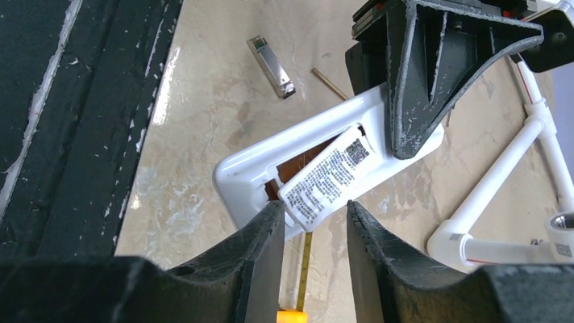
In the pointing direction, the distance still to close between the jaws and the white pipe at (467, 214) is 14.6 centimeters.
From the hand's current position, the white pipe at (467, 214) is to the right.
